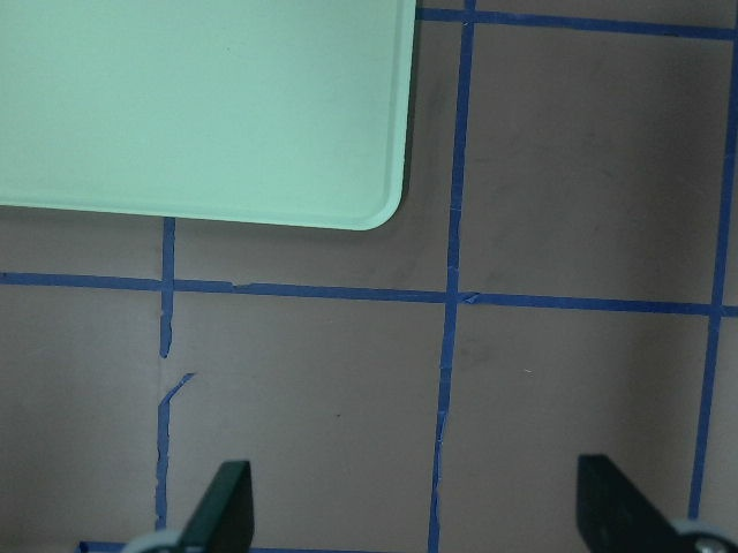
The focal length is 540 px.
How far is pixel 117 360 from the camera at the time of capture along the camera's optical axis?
46.0cm

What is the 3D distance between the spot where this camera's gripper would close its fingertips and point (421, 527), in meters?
0.367

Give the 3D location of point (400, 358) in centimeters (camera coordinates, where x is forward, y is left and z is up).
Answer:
(47.0, -2.7, -7.1)

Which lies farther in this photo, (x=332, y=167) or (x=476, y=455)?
(x=476, y=455)

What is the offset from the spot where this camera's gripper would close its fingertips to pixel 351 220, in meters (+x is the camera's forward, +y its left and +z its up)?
(0.294, 0.029, 0.107)

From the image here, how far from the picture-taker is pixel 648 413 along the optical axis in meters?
0.483

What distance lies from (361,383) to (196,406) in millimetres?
145

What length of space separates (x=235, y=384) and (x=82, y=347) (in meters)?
0.134

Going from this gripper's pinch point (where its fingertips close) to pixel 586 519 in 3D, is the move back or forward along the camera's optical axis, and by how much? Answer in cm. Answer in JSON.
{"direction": "back", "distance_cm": 2.1}

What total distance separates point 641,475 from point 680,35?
390mm

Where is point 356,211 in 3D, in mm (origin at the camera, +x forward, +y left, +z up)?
(455, 12, 57)

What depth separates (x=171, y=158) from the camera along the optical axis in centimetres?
44.5

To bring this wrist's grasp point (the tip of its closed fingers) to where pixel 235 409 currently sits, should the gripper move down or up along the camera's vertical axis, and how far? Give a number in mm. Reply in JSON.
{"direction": "down", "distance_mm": 57}

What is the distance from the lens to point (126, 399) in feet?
1.520

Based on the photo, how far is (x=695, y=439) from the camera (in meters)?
0.487

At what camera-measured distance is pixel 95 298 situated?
45.4 centimetres

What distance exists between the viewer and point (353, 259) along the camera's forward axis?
18.14 inches

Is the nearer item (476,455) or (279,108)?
(279,108)

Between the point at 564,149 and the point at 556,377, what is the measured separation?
0.657ft

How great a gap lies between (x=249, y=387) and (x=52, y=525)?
21.5 cm

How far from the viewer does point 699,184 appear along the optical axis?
46.6cm

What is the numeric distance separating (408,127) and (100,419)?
0.366 m

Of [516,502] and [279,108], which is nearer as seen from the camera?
[279,108]

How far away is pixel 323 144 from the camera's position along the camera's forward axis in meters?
0.449

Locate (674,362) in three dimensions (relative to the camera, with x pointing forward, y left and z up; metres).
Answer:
(0.480, -0.273, -0.076)
